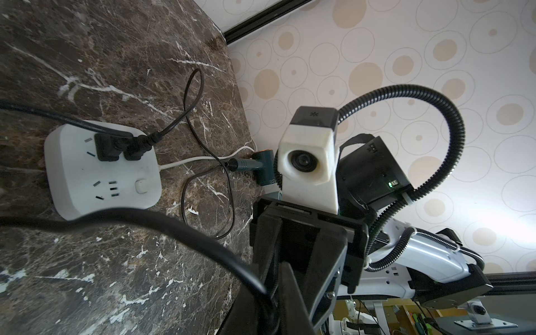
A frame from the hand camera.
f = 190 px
Quick one: depth of the white power strip (cm)? 18.0 centimeters.
What lateral offset do the fingertips have to make up to be aligned with the white power strip (cm)? 16.9 centimeters to the left.
